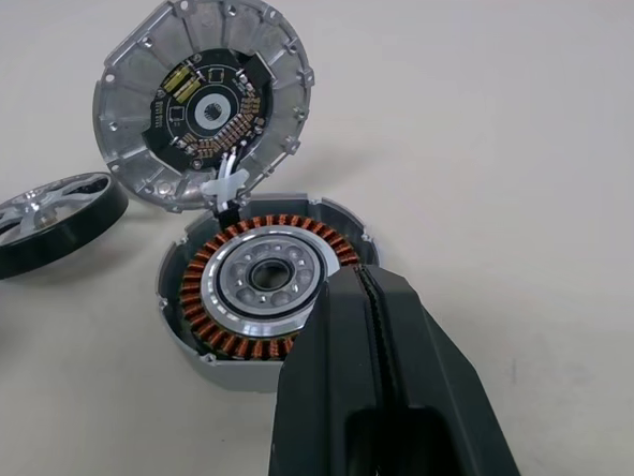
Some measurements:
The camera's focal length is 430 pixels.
how far away is the lid at (201, 100) from pixel (204, 146)
2.1 centimeters
Tell me the distance from the viewpoint to pixel (343, 175).
23.2 centimeters
Guess how far the lid at (201, 100) is from the lens.
16.6 centimeters
From where this photo was taken, how far away is pixel (204, 146)?
17.9 centimeters
Is the motor housing at (254, 288) more than 30 centimeters from where the picture was taken? Return a boolean.
false
